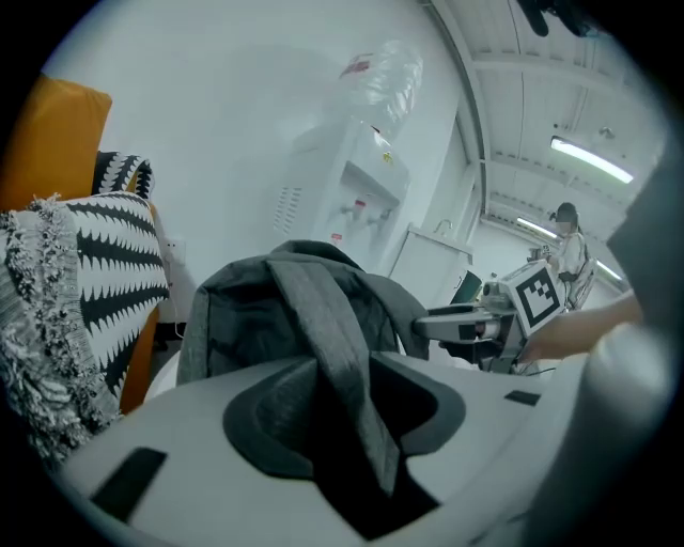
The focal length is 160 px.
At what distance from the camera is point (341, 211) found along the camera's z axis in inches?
14.14

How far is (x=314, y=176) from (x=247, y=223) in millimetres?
314

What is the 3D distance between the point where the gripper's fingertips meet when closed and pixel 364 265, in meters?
0.409

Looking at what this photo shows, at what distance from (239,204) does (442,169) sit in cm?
209.7

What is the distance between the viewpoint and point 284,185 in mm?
421

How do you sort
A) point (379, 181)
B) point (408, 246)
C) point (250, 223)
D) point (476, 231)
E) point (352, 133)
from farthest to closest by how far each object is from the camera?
1. point (476, 231)
2. point (408, 246)
3. point (250, 223)
4. point (379, 181)
5. point (352, 133)

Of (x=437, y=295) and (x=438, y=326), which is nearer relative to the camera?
(x=438, y=326)

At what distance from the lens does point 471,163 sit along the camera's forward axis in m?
2.073

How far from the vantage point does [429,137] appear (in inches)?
34.69

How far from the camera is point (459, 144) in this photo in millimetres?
1620

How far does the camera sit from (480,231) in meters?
4.003

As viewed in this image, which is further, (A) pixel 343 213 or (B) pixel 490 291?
(A) pixel 343 213

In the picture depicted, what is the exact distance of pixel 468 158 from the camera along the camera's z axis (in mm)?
2011

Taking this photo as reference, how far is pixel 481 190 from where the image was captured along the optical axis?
2.851 m

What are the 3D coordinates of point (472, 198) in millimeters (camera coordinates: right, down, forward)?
(2936, -1615, 2785)

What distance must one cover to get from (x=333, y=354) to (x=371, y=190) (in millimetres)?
372

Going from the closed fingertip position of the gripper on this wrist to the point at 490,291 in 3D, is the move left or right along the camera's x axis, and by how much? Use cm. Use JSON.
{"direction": "right", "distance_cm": 20.3}

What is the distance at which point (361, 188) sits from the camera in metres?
0.345

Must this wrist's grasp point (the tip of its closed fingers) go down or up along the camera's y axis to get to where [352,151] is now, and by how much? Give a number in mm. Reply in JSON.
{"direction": "up", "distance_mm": 293}

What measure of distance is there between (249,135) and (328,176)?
352 mm

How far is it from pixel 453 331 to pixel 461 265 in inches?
40.70

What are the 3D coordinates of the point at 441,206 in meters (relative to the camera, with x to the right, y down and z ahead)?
(1.371, -0.869, 1.876)

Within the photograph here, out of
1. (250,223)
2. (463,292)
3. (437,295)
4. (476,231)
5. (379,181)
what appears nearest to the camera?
(379,181)

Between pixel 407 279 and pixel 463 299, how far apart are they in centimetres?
133.8

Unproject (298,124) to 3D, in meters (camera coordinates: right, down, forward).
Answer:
(-0.142, -0.505, 0.430)

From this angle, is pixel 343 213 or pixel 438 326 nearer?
pixel 438 326

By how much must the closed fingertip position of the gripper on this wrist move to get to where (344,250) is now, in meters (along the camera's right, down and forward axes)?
(0.004, -0.108, 0.318)
